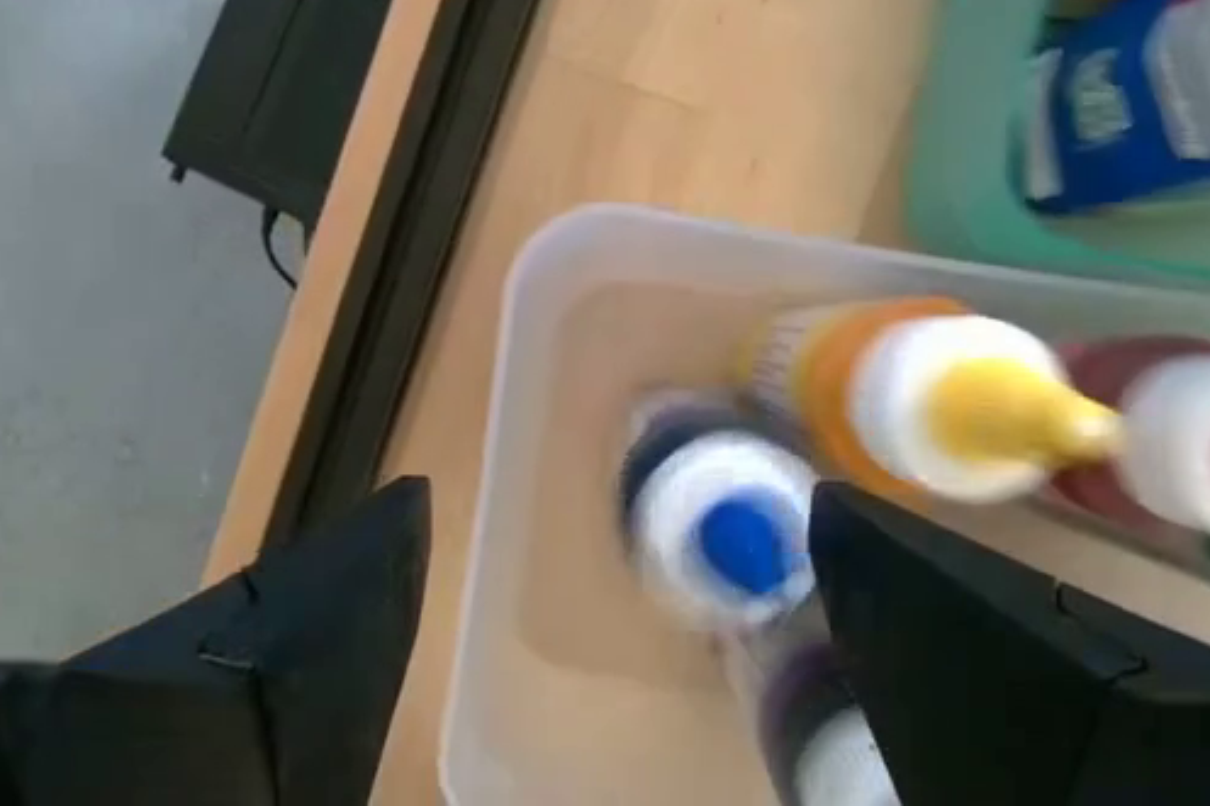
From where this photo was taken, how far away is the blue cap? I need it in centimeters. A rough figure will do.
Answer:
11
